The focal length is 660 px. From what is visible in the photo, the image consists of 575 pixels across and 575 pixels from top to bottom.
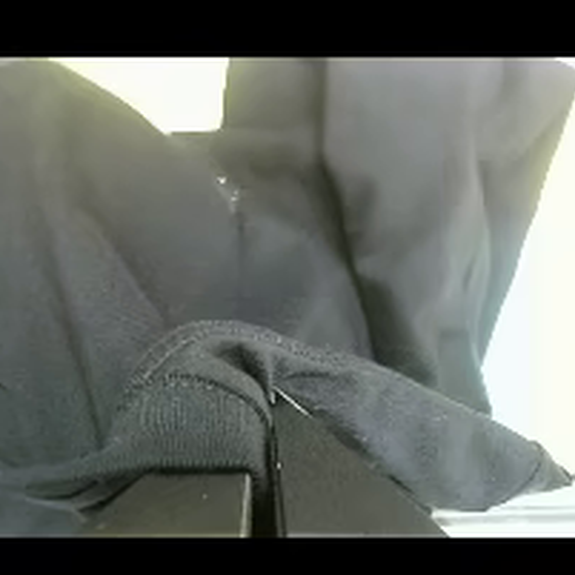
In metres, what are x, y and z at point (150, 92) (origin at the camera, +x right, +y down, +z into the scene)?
(-0.066, -0.093, 0.318)

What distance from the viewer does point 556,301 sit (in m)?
0.337

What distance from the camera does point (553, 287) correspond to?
13.25 inches

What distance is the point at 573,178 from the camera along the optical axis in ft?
1.071

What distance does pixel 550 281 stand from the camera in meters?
0.336

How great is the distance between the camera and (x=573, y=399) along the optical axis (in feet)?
1.121

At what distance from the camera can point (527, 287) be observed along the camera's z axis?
1.105 ft

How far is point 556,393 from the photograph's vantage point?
0.342 metres

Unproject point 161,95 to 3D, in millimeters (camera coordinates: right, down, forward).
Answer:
(-60, -91, 318)

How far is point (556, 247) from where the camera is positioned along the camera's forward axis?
1.095 feet

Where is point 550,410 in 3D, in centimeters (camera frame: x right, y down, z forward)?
(13.6, 6.4, 34.3)

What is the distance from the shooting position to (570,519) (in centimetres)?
34.4
